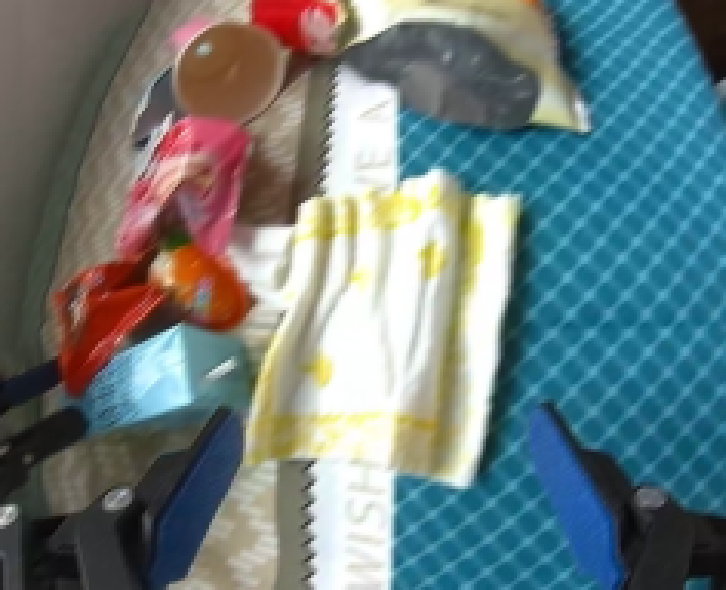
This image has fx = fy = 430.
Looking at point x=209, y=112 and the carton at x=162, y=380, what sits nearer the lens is the carton at x=162, y=380.
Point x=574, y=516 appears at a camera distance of 3.1 in.
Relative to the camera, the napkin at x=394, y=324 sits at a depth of 7.5 in.
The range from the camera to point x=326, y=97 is 9.7 in.
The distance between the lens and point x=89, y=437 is 7.8 in.
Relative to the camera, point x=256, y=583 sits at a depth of 7.3 in.
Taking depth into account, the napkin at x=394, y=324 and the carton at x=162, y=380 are 4.3 in apart.
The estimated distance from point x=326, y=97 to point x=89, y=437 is 9.7 in.
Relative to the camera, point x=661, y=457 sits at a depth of 5.4 in.
